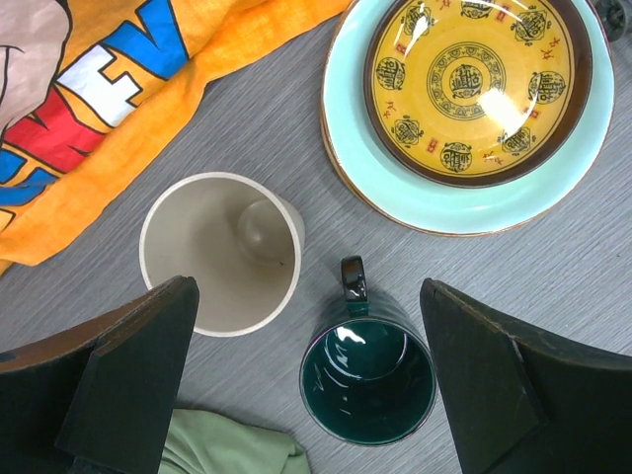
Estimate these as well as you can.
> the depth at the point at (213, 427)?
33.4cm
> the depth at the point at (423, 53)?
27.7cm
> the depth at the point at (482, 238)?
31.2cm
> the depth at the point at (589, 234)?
30.4cm
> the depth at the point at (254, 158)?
32.3cm
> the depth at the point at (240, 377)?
34.8cm
